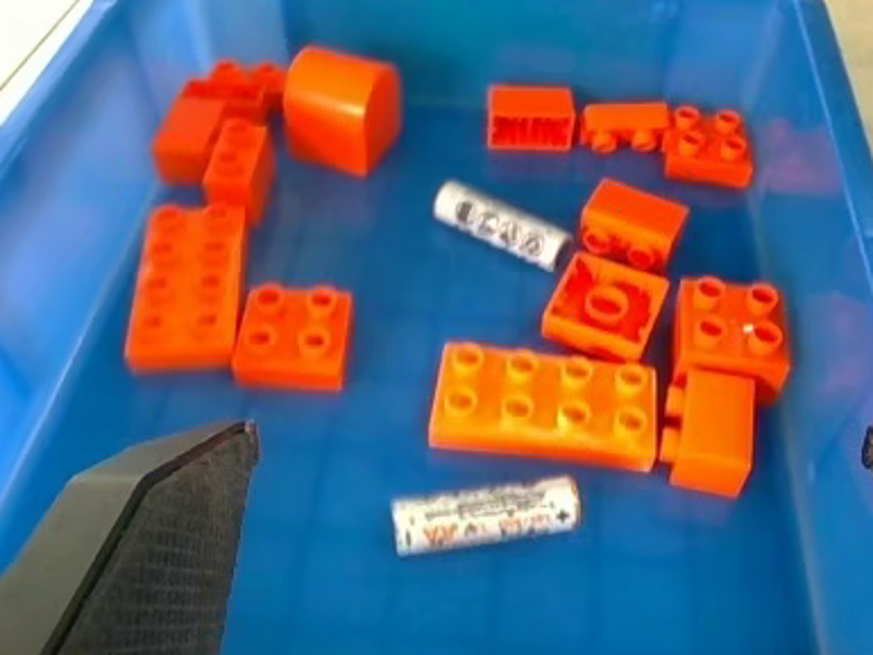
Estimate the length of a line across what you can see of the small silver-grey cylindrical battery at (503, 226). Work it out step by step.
Actual size ≈ 4.5 cm
Endpoints: (436, 195), (562, 253)
Apparent size = √((562 - 436)² + (253 - 195)²) = 139 px
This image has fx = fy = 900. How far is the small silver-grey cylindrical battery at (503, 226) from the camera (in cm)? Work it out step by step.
Distance from the camera = focal length × actual size / apparent size = 900 × 4.5 / 139 = 29.1 cm
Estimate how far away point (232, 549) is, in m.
0.09
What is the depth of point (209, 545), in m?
0.09
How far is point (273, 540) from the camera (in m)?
0.22
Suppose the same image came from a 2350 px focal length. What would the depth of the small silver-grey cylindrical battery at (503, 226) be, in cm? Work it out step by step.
Distance from the camera = focal length × actual size / apparent size = 2350 × 4.5 / 139 = 76.1 cm
